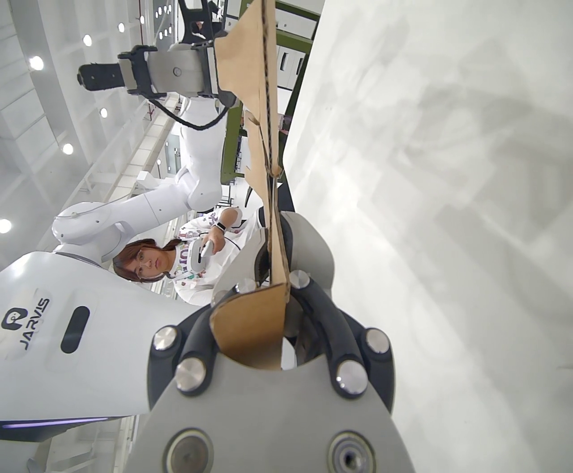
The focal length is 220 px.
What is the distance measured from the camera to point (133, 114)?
598.9 centimetres

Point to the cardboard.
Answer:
(261,88)

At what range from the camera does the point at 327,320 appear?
7.2 cm

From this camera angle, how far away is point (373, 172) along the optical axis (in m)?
0.271

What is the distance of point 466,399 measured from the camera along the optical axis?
144mm

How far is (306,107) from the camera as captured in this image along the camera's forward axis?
0.497m

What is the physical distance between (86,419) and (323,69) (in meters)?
0.737

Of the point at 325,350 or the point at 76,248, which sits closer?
the point at 325,350

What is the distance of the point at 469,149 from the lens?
157 mm

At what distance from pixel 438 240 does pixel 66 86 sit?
6.391m

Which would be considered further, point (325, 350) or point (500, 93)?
point (500, 93)

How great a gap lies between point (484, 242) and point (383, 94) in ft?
0.679

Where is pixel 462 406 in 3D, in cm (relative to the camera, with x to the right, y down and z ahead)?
(14.5, 14.3, 14.6)

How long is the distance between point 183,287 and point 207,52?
0.980m

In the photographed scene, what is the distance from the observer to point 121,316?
14.01 inches

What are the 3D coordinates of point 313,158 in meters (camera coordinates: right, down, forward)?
(0.072, -0.141, 0.452)

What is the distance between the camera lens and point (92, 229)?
44.0cm

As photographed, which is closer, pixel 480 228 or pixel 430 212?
pixel 480 228
